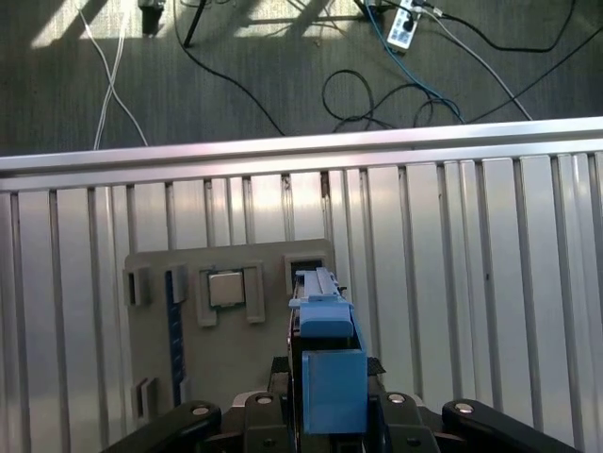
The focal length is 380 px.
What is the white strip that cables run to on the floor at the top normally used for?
Supplying power to plugged-in devices
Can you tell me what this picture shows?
A gripper with blue parts reaches over a grey plate with raised holders on a ridged metal surface, with cables strewn across the floor beyond.
Please compute the straight-line distance between the grey fixture plate @ <235, 374> and the point @ <330, 377>. (in centimeters)
around 27.4 cm
Distance from camera to the spot at pixel <437, 159>: does it exceed 17 cm? Answer yes or no.
yes
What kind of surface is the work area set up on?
A ridged, silver metal surface
